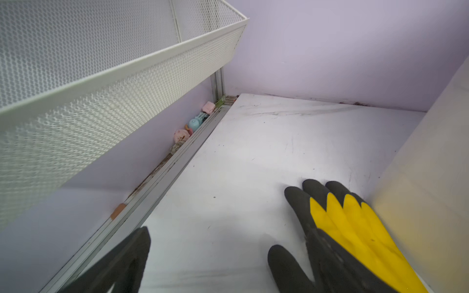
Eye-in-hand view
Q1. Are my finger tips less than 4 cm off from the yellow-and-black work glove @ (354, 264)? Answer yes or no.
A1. no

